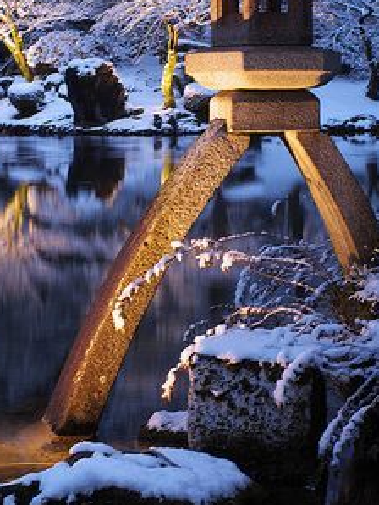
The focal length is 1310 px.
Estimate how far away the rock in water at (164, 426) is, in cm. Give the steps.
Edges: (141, 430), (187, 430)
Physical size ~ 27.7 cm
Apparent size = 187 - 141 = 46 px
Distance from the camera = focal length * physical size / apparent size = 1310 * 27.7 / 46 = 788.8 cm
